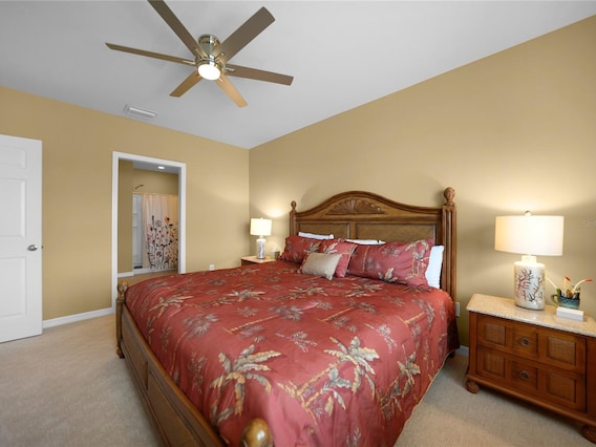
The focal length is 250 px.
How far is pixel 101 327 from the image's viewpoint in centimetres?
282

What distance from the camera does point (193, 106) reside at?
10.3 feet

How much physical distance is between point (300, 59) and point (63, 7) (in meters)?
1.78

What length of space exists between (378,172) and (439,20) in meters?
1.43

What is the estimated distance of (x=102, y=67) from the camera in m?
2.31

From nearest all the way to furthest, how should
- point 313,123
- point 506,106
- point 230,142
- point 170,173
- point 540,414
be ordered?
1. point 540,414
2. point 506,106
3. point 313,123
4. point 230,142
5. point 170,173

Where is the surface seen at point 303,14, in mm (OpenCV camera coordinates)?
(35, -1507, 1800)

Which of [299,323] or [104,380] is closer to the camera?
[299,323]

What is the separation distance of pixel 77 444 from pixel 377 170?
3.34m

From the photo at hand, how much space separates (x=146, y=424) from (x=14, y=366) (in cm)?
156

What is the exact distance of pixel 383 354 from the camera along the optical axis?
122 cm

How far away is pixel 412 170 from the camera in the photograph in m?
2.76

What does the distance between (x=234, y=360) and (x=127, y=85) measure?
3095 millimetres

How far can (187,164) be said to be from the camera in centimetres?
405

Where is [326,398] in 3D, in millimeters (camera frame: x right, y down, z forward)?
(99, 618, 889)

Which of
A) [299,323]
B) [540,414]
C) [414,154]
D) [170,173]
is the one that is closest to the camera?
[299,323]

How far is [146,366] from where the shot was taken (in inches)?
56.8

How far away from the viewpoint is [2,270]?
240 centimetres

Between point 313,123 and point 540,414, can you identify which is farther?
point 313,123

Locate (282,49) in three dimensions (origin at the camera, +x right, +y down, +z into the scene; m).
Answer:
(-0.14, -1.49, 2.13)

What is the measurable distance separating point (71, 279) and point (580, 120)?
5.27 m

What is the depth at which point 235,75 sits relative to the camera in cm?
203
